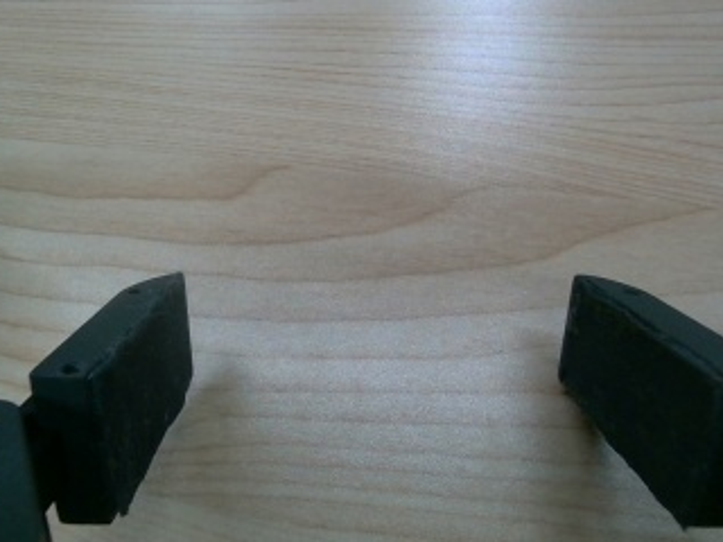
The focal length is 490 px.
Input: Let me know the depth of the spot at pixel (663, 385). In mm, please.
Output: Roughly 67 millimetres.
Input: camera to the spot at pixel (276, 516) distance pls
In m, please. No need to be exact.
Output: Roughly 0.09 metres.
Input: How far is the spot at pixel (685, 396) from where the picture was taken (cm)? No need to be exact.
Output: The depth is 6 centimetres.
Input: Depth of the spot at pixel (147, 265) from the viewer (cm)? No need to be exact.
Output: The spot at pixel (147, 265) sits about 12 centimetres away.
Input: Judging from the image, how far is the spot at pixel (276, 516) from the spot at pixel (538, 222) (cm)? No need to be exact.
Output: roughly 9 centimetres
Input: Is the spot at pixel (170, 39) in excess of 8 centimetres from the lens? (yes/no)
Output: Yes.
